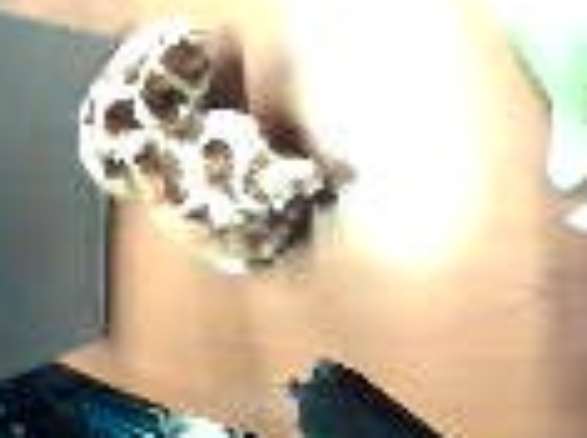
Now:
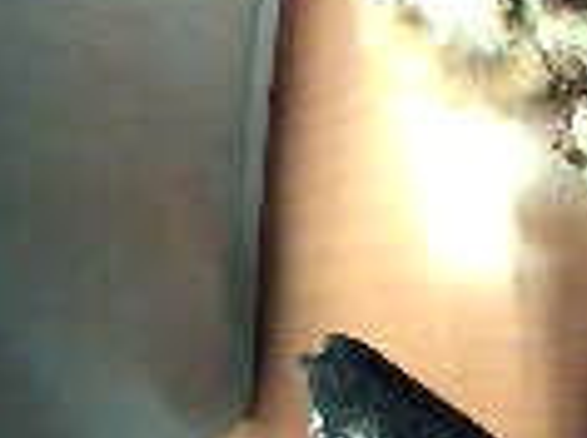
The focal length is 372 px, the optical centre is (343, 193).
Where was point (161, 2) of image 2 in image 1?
[50, 121]
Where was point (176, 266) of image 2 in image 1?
[58, 238]
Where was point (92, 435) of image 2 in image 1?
[13, 315]
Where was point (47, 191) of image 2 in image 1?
[4, 203]
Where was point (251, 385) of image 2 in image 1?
[104, 305]
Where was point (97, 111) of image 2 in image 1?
[23, 171]
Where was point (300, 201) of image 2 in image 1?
[122, 210]
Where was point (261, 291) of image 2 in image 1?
[107, 256]
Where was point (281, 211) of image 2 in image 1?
[114, 214]
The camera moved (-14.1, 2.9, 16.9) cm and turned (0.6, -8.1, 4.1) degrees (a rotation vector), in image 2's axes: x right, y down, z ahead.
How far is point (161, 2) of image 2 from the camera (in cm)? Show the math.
Match in image 1: (50, 121)
Lens distortion: too large to triangulate
Depth: about 11.9 cm
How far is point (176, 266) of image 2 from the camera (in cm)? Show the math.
Match in image 1: (58, 238)
Lens distortion: too large to triangulate
Depth: about 15.1 cm
